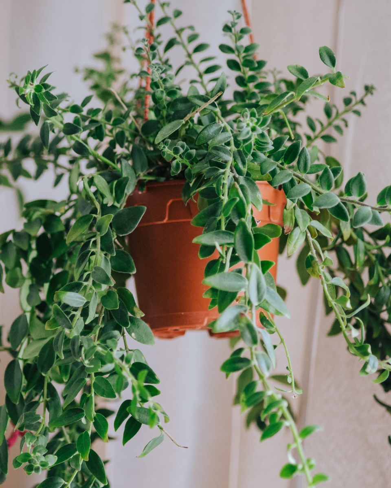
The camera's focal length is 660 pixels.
> What's the actual width across the green stem at pixel (286, 351)?
About 0.1 in.
> Distance of the green stem at pixel (286, 351) from the lens?
About 18.8 in.
> If you measured the green stem at pixel (286, 351) with a tape, what would you get along its longest side?
About 2.4 in.
> Is the width of the terracotta plastic pot at pixel (180, 258) above 10 in? Yes or no?
No.
